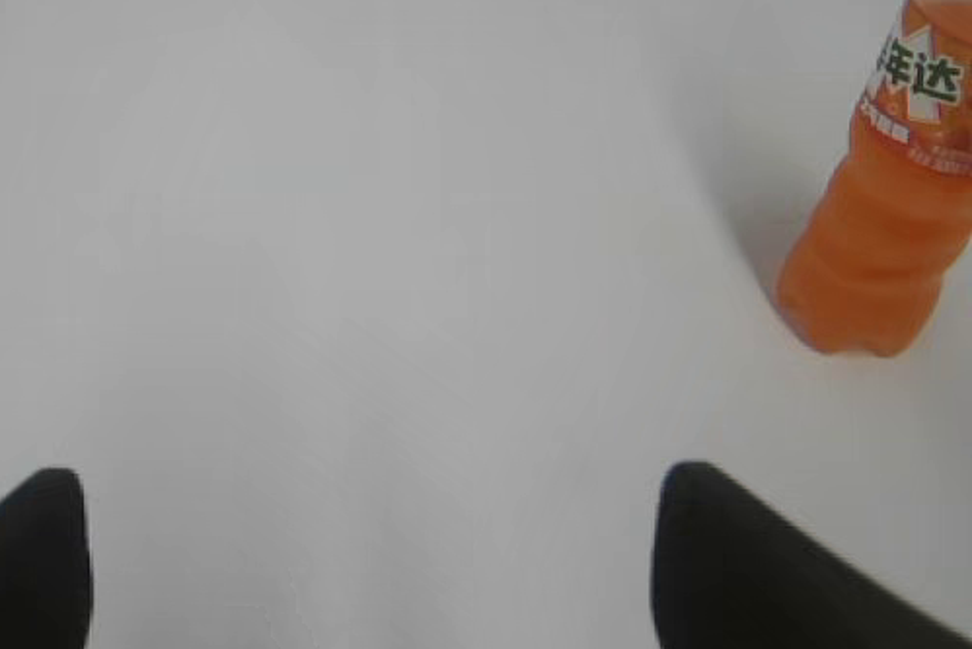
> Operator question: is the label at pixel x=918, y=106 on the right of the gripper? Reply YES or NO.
YES
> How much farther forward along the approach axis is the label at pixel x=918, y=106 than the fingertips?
Around 0.222 m to go.
